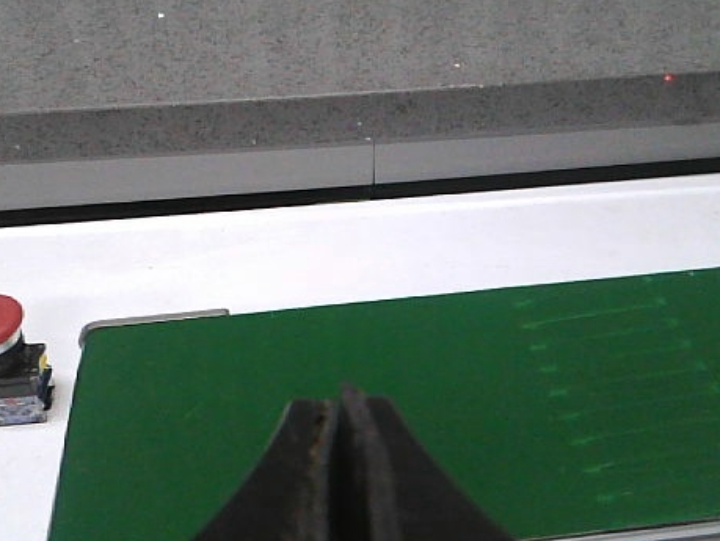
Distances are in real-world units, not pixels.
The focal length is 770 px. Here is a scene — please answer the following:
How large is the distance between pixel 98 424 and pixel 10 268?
23.6 cm

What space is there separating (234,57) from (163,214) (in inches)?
5.19

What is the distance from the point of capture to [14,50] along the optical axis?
0.592m

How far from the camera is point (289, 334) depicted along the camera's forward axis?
40.4 cm

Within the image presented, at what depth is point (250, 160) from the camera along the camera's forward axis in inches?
22.81

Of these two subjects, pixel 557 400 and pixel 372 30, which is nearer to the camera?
pixel 557 400

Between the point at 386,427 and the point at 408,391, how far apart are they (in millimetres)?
272

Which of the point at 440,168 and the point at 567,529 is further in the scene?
the point at 440,168

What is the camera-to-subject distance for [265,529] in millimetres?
79

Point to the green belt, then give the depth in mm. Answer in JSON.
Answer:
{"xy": [458, 403], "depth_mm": 370}

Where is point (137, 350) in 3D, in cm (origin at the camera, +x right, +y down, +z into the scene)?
(-11.6, 4.2, 39.7)

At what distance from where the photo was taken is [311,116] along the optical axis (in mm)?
548

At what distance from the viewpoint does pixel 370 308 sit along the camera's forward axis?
418 millimetres

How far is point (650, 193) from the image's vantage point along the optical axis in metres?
0.610

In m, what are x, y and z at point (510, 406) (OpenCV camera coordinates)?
(0.071, 0.065, 0.368)

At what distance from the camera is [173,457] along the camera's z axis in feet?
1.141

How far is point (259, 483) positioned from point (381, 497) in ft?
0.048

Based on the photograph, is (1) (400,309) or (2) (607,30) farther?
(2) (607,30)
